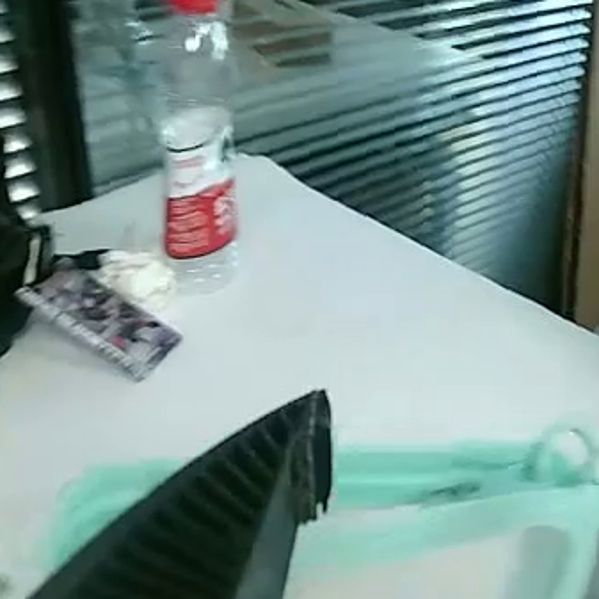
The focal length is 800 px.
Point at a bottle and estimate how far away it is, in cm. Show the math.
Position in the image: (201, 251)
Endpoints: (161, 134), (232, 131)
Span in the image = √((232 − 161)² + (134 − 131)²) = 71 px
Real span ≈ 5.0 cm
Distance = focal length × real span / span in the image = 800 × 5.0 / 71 = 56.3 cm
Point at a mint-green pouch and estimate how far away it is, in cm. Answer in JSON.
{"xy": [439, 583], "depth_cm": 40.1}
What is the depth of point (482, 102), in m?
1.117
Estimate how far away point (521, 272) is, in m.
1.364
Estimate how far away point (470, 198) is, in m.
1.185
